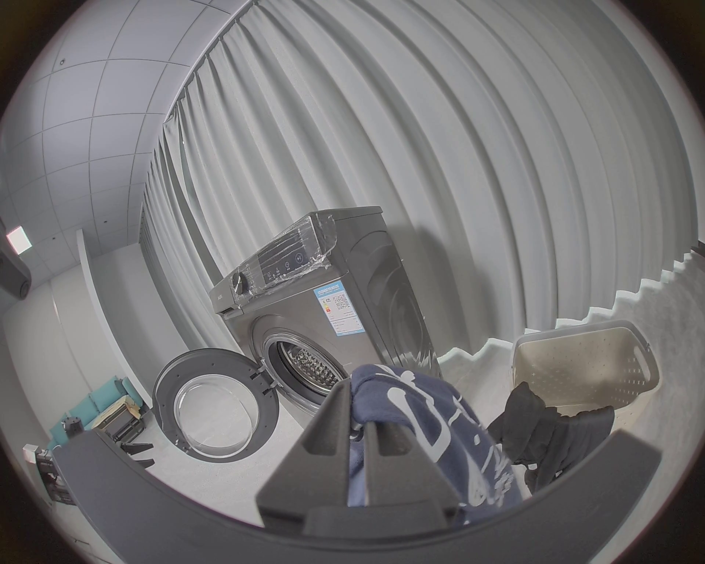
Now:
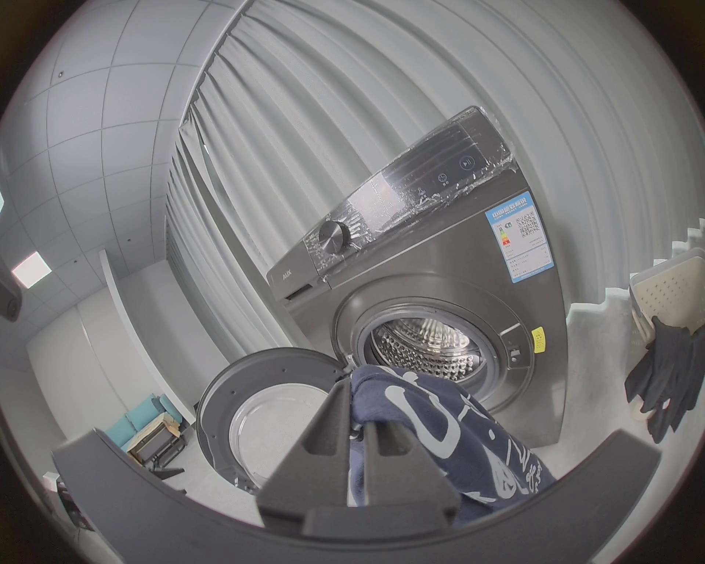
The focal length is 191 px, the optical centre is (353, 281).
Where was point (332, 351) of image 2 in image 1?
[251, 355]
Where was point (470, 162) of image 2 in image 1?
[300, 258]
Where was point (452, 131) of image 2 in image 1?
[294, 233]
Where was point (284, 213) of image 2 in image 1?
[243, 227]
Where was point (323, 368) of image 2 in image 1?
[241, 366]
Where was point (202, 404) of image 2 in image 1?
[157, 384]
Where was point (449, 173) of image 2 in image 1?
[290, 262]
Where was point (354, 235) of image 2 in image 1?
[250, 285]
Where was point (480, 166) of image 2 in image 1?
[305, 262]
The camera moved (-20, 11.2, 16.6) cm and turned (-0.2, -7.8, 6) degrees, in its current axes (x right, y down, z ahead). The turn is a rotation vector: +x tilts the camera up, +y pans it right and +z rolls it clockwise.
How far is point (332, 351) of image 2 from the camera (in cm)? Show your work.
Same point in image 1: (251, 355)
Lens distortion: too large to triangulate
Depth ≈ 52.1 cm
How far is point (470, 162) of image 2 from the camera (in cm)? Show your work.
Same point in image 1: (300, 258)
Lens distortion: too large to triangulate
Depth ≈ 19.2 cm
